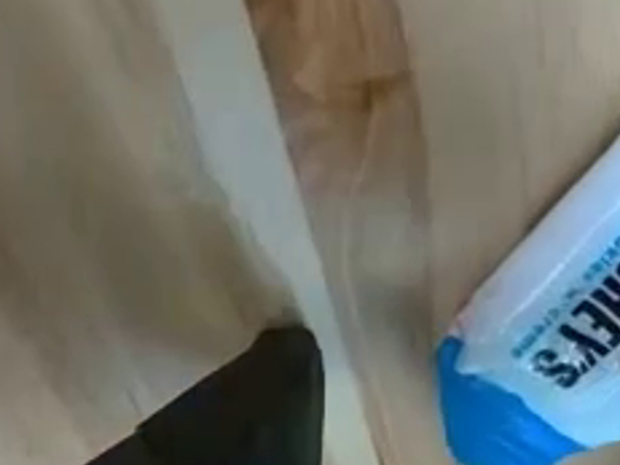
Operator: Camera-to-point at column 30, row 221 range?
Robot: The camera is separated from the point at column 30, row 221 by 3.5 in.
Operator: Camera-to-point at column 377, row 103 range?
Robot: The camera is separated from the point at column 377, row 103 by 3.7 in.
Operator: Camera-to-point at column 1, row 76 range?
Robot: The camera is separated from the point at column 1, row 76 by 3.1 in.
